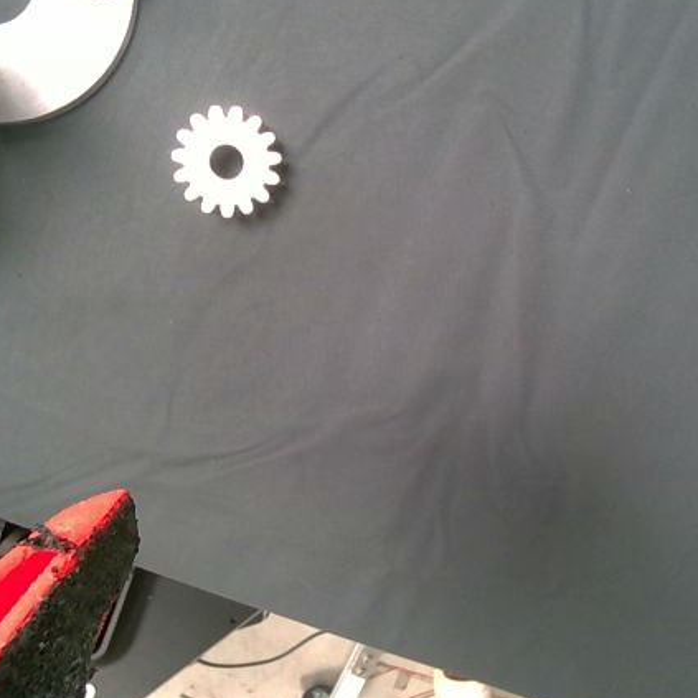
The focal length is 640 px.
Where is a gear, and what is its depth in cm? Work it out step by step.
Position in the image: (221, 139)
Opposite edges: (226, 113), (226, 216)
Size in pixels = 216 - 113 = 103 px
True size ≈ 5.0 cm
Depth = focal length × true size / size in pixels = 640 × 5.0 / 103 = 31.1 cm
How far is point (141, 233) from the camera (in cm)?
33.3
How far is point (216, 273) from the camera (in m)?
0.340
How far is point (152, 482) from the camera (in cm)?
36.0
